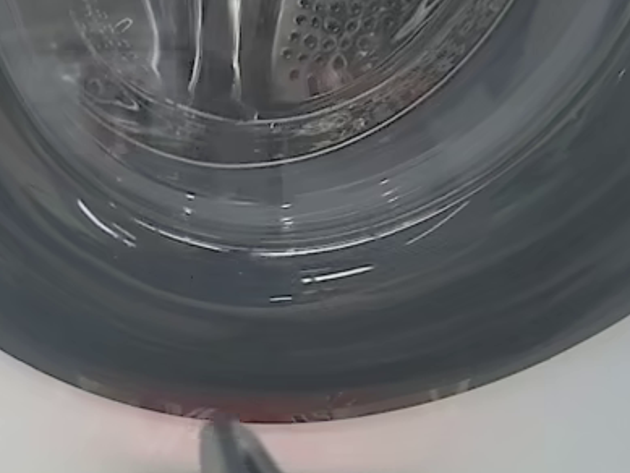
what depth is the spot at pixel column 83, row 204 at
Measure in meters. 0.397 meters
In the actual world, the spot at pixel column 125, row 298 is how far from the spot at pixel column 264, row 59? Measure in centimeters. 13.9 centimeters
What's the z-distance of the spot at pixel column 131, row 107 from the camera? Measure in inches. 16.3 inches
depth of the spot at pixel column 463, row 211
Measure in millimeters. 417 millimeters
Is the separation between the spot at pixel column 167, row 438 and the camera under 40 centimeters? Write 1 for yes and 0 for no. 0
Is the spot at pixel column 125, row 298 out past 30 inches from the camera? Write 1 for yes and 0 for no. 0
